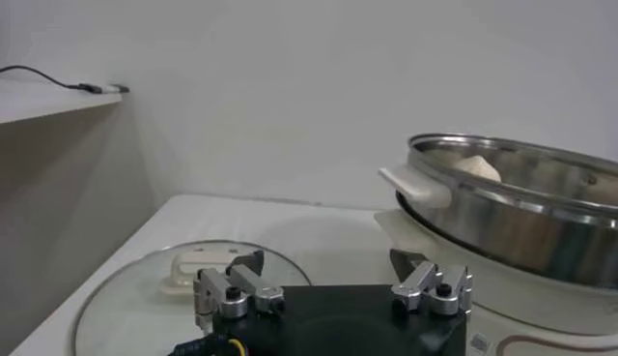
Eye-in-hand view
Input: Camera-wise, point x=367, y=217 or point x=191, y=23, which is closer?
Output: point x=191, y=23
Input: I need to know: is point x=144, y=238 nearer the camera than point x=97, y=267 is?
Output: Yes
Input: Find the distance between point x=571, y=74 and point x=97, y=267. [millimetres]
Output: 1156
